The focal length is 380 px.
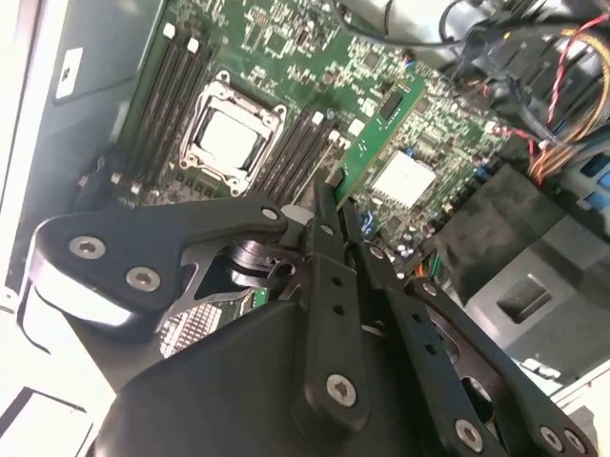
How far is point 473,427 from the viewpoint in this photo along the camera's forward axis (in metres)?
0.070

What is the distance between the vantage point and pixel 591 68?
0.776 feet

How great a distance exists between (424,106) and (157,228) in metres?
0.296

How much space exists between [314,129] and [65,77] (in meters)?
0.192

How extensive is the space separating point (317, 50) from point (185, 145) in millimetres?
147

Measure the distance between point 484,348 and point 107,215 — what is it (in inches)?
4.10

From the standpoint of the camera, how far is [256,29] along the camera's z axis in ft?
0.999

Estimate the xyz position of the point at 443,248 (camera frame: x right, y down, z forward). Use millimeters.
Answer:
(127, 20, 343)

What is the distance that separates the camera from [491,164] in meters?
0.341

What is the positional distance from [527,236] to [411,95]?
0.172 m

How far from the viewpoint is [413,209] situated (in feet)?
1.237

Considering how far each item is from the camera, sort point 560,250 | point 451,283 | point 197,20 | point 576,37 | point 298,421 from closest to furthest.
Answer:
point 298,421, point 576,37, point 560,250, point 197,20, point 451,283

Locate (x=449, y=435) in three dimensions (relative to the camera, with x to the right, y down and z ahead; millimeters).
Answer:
(25, 37, 65)

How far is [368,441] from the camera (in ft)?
0.218

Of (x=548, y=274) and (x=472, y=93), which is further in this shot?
(x=472, y=93)

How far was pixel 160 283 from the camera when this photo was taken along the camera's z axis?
75mm

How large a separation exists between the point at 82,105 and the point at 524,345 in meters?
0.351

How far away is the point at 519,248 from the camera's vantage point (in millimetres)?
264

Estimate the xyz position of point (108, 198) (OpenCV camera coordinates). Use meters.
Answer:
(-0.203, -0.028, 0.390)

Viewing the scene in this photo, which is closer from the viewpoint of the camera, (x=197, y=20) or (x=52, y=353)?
(x=52, y=353)

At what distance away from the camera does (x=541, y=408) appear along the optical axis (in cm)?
9.0

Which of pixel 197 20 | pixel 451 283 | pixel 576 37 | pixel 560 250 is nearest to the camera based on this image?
pixel 576 37

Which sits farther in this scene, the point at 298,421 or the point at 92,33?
the point at 92,33
